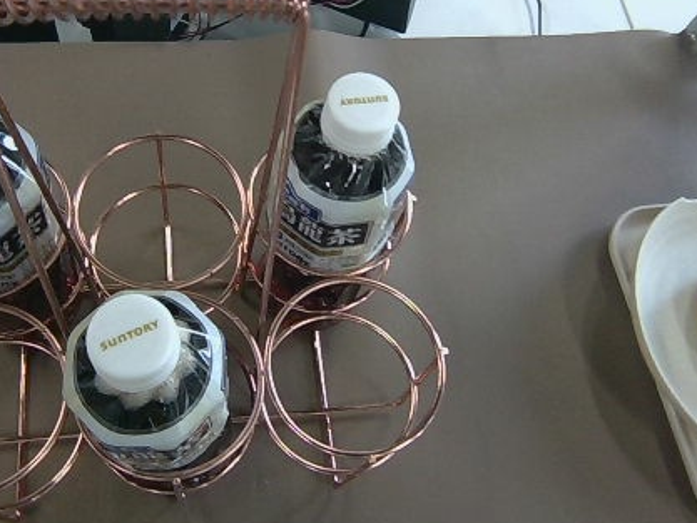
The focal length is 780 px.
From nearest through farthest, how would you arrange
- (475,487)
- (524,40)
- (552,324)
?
(475,487)
(552,324)
(524,40)

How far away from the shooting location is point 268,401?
0.478 meters

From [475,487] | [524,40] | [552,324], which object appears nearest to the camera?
[475,487]

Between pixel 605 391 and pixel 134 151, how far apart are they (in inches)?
13.90

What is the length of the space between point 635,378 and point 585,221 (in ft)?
0.377

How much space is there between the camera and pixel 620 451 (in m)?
0.513

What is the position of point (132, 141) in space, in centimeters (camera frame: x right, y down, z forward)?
(-14.6, -8.2, 51.8)

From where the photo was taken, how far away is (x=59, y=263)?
40.5 centimetres

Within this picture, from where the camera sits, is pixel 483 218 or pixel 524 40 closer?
pixel 483 218

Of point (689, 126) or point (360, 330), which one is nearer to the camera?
point (360, 330)

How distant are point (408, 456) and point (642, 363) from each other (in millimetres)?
177

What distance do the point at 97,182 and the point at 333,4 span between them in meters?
0.320

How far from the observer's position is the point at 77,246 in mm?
406

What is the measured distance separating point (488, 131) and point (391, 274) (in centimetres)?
14.4

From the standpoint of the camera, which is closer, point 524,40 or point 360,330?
point 360,330

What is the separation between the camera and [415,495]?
47.7 cm

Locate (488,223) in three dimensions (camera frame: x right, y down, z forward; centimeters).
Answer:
(9.9, -2.7, 55.5)

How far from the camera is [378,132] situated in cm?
32.6

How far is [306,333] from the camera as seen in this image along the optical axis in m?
0.499

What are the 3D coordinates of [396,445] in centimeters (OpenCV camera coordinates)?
(2.9, 11.1, 47.8)

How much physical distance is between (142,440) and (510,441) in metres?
0.270

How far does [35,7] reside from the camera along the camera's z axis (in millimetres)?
193

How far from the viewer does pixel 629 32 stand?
0.648 meters
